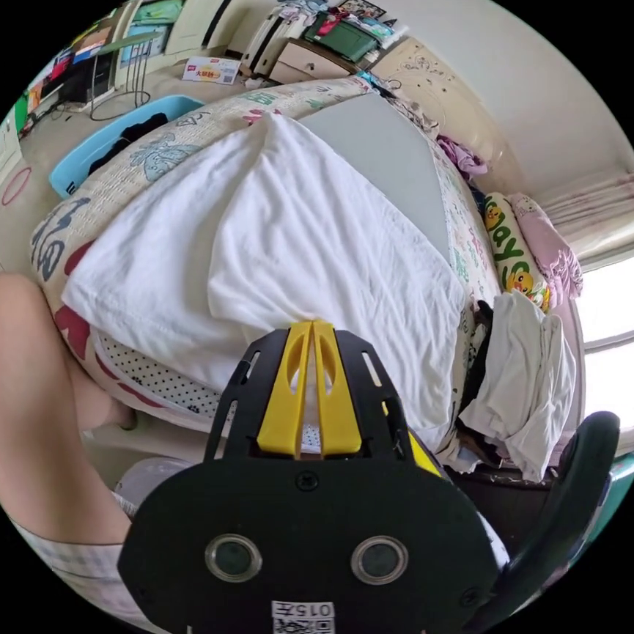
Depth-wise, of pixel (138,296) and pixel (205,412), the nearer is pixel (138,296).
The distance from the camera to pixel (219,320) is 0.198 m.
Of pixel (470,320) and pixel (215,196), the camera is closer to pixel (215,196).
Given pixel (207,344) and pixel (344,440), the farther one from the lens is pixel (207,344).
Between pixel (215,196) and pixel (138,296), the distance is 0.148 m.
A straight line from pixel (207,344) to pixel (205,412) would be 0.075 m long.
